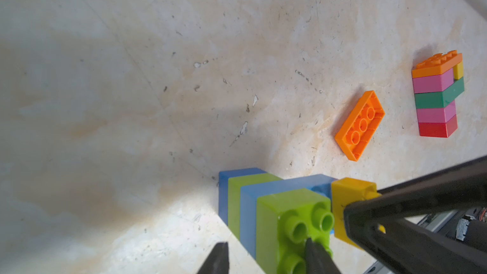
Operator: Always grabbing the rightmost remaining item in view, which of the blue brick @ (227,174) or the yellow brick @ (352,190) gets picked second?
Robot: The blue brick
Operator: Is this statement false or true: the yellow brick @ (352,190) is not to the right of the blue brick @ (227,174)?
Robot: False
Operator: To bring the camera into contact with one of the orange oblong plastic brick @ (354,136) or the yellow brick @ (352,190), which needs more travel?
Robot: The orange oblong plastic brick
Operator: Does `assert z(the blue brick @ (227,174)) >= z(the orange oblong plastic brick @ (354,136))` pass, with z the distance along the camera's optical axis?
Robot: No
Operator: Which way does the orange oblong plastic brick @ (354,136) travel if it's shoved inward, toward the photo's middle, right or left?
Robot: Left
